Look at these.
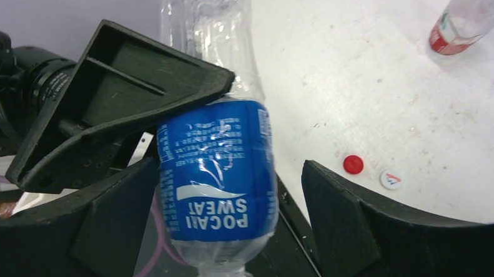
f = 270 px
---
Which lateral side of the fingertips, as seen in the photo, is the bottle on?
Right.

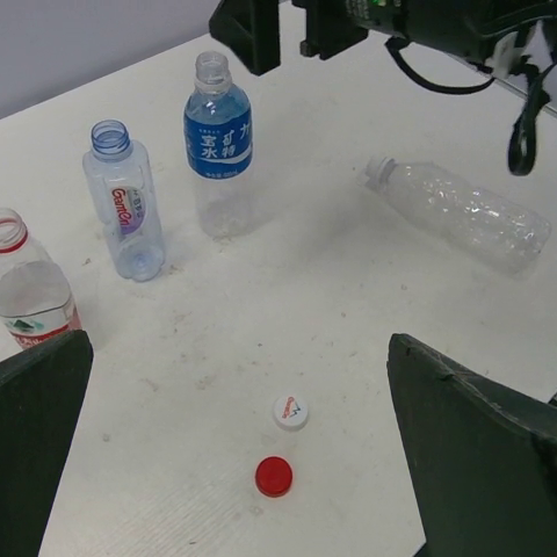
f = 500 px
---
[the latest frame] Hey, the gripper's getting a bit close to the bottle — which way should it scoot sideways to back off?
Right.

